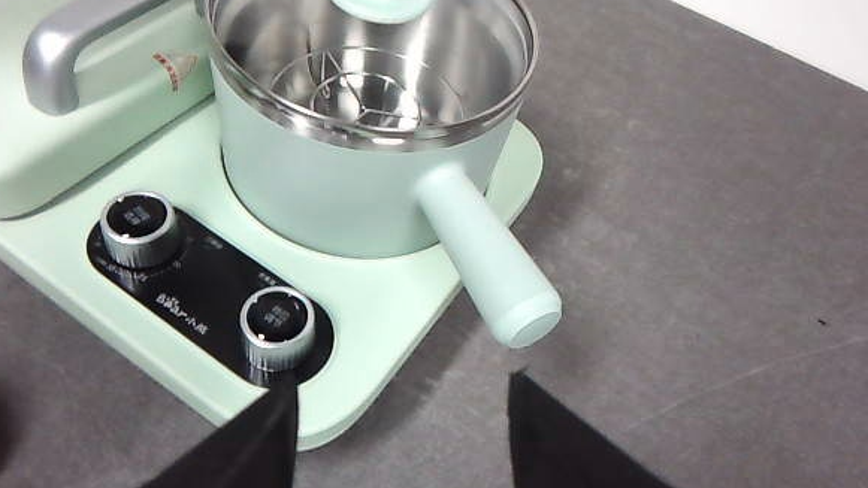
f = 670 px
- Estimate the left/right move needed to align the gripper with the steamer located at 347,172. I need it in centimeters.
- 2.5cm left.
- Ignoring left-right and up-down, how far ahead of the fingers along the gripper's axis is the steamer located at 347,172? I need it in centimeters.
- Approx. 18.1cm.
